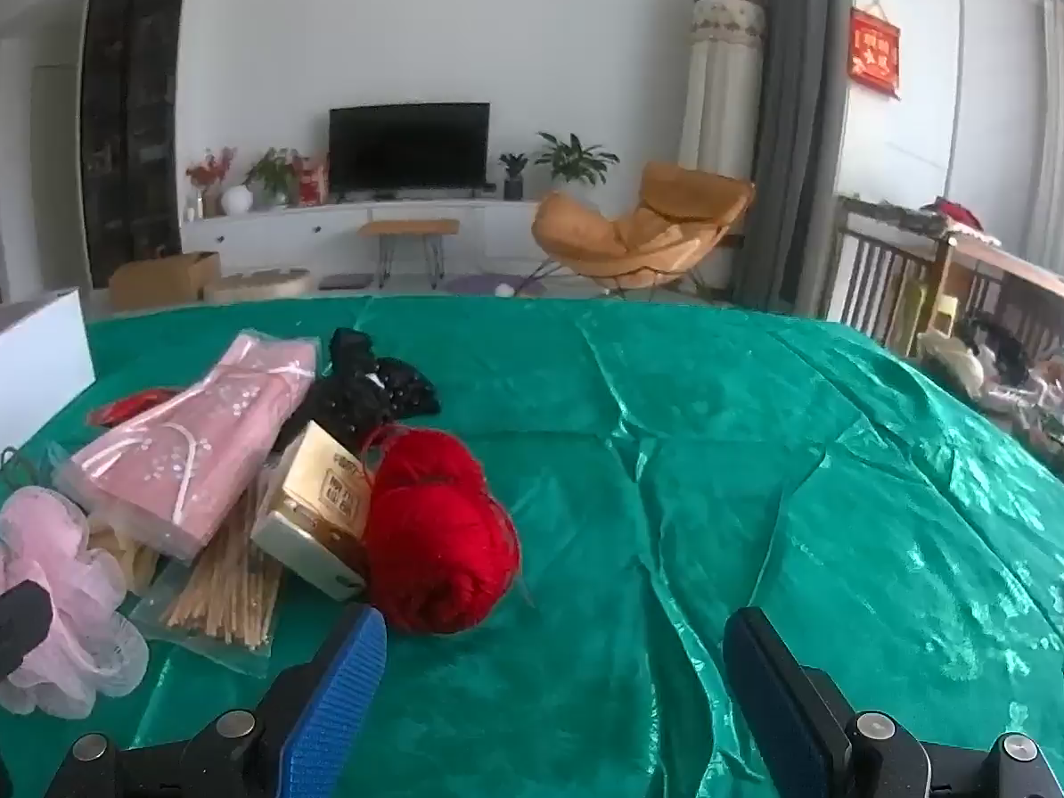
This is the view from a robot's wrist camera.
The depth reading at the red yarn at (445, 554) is 19.8 cm.
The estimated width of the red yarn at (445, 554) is 6.1 cm.
